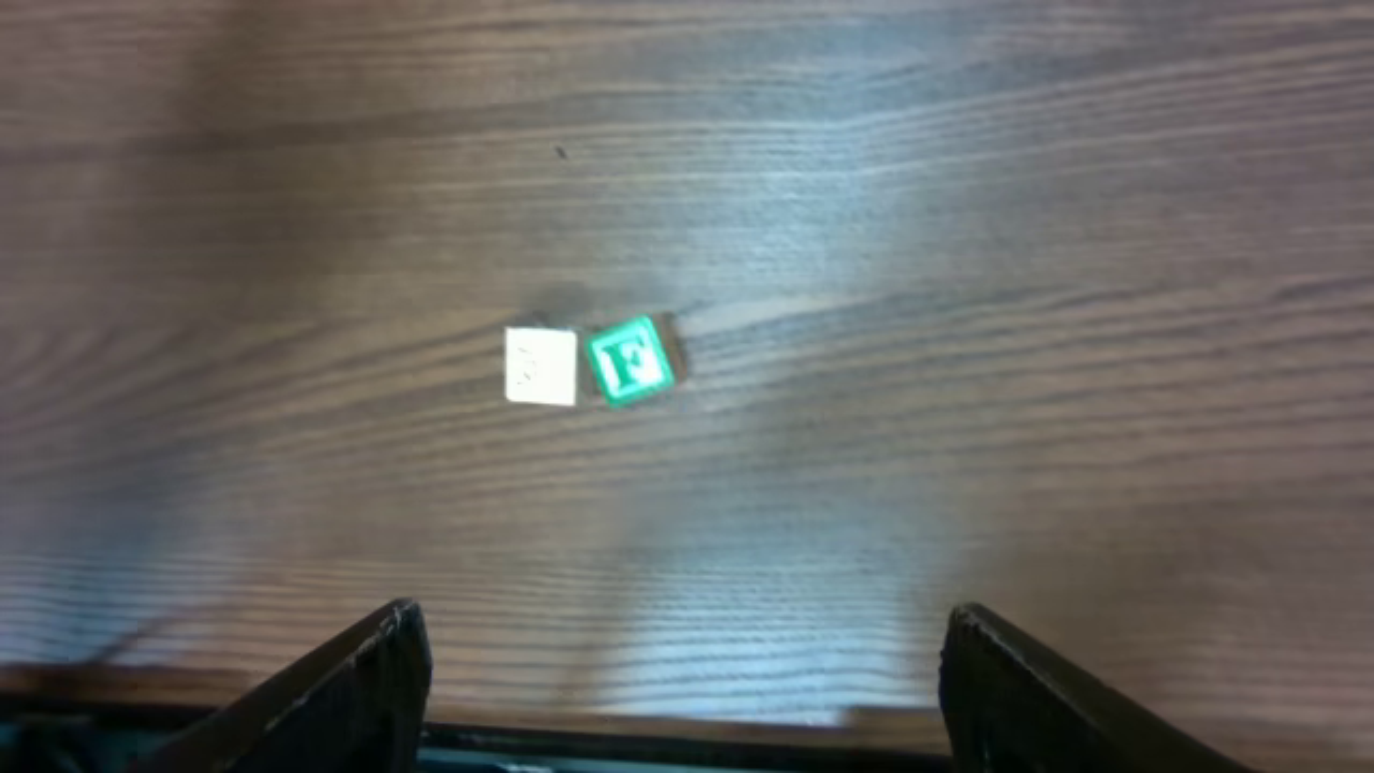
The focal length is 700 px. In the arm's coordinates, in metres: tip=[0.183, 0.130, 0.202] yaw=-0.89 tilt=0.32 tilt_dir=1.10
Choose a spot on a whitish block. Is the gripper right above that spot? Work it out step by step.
Whitish block: pixel (542, 351)
Where the gripper would land: (749, 397)
Offset right in the image: about -0.083 m
Offset up in the image: about 0.023 m
Image right, in the arm's axes = (cos(yaw), sin(yaw)) = (cos(-0.89), sin(-0.89)) = (0.629, -0.777)
Image up, in the arm's axes = (-sin(yaw), cos(yaw)) = (0.777, 0.629)
Move = offset right * image right + offset up * image up = -0.083 * (0.629, -0.777) + 0.023 * (0.777, 0.629) = (-0.034, 0.079) m
New position = tip + move = (0.183, 0.130) + (-0.034, 0.079) = (0.149, 0.209) m
Length of the move = sqrt((-0.034)^2 + 0.079^2) = 0.086 m
Lined up (within 0.02 m)? 0.086 >= 0.02, so no
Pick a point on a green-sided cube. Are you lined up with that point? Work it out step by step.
Green-sided cube: pixel (627, 355)
Where the gripper would land: (749, 397)
Offset right in the image: about -0.047 m
Offset up in the image: about 0.021 m
Image right, in the arm's axes = (cos(yaw), sin(yaw)) = (cos(-0.89), sin(-0.89)) = (0.629, -0.777)
Image up, in the arm's axes = (-sin(yaw), cos(yaw)) = (0.777, 0.629)
Move = offset right * image right + offset up * image up = -0.047 * (0.629, -0.777) + 0.021 * (0.777, 0.629) = (-0.013, 0.050) m
New position = tip + move = (0.183, 0.130) + (-0.013, 0.050) = (0.170, 0.180) m
Length of the move = sqrt((-0.013)^2 + 0.050^2) = 0.052 m
Lined up (within 0.02 m)? 0.052 >= 0.02, so no
